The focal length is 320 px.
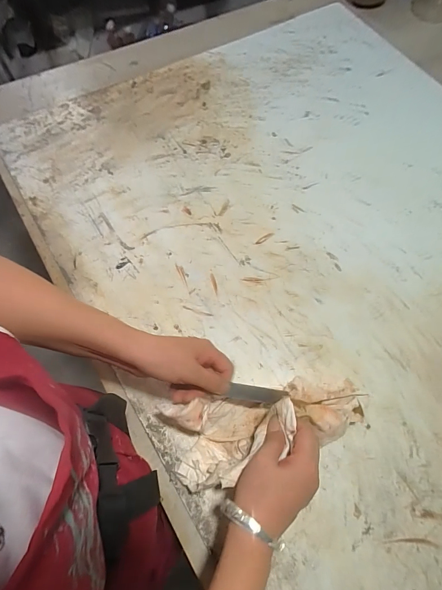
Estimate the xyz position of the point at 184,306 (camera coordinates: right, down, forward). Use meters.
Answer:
(-0.053, 0.023, 0.467)

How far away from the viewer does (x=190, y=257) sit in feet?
1.666

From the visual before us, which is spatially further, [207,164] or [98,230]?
[207,164]

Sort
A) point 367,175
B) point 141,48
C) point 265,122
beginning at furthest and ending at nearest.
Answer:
point 141,48 → point 265,122 → point 367,175

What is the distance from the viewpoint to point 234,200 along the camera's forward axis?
571 millimetres

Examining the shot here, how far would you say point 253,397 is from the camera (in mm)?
357

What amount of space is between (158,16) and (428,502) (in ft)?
6.827

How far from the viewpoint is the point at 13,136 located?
0.643 metres

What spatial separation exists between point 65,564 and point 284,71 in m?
0.876

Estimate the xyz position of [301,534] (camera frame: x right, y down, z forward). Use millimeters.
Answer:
(93, 276, 324)

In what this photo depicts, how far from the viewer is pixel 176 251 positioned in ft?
1.686

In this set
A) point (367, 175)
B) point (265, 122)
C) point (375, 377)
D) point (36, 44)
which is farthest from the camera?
point (36, 44)

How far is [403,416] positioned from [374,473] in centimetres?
8.6

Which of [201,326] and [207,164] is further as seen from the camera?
[207,164]

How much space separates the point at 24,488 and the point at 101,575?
8.7 cm

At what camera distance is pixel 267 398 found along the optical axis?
1.172ft

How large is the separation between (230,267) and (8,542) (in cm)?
41.4

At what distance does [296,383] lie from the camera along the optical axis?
37.5 cm

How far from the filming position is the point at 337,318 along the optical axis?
1.515ft

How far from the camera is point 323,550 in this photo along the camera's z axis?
0.317 meters

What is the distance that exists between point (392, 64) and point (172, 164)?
21.68 inches

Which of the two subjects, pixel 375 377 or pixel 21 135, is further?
pixel 21 135

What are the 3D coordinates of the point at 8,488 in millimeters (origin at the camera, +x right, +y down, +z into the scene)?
(-107, 98, 146)
